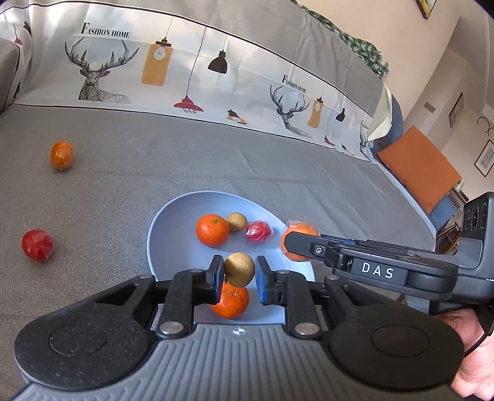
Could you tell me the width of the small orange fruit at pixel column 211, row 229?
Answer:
38 mm
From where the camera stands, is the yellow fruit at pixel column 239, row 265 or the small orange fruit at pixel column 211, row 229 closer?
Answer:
the yellow fruit
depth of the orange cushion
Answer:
1138 mm
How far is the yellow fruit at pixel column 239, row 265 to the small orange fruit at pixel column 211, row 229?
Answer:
114 mm
